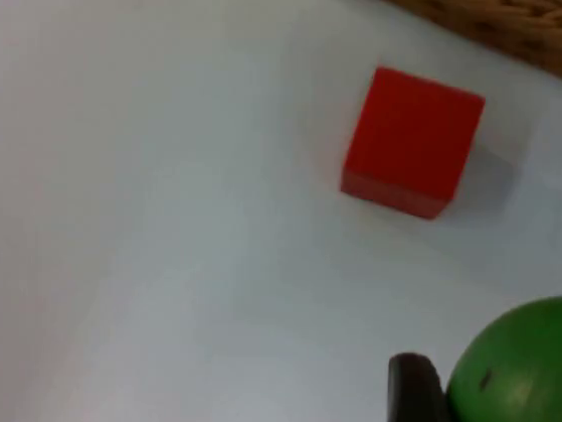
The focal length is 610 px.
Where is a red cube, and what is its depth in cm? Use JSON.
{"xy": [416, 125], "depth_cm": 26.2}
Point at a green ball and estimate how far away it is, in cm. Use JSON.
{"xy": [540, 389], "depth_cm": 8.9}
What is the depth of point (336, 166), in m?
0.310
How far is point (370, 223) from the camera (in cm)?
30.6
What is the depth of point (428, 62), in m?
0.318
